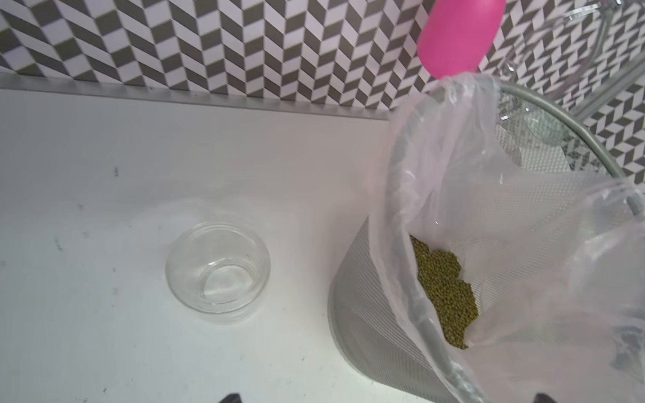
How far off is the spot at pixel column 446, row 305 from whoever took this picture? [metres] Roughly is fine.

Looks like 0.32m.

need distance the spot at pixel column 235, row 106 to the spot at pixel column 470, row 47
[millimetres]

That's roughly 345mm.

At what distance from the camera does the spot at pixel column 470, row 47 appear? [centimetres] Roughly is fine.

Its depth is about 32cm.

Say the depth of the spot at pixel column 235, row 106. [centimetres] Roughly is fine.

I'd estimate 50cm.

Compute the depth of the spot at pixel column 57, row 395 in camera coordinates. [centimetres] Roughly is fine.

The camera is 30cm from the spot at pixel column 57, row 395.

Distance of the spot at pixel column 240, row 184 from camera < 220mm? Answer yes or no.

No.

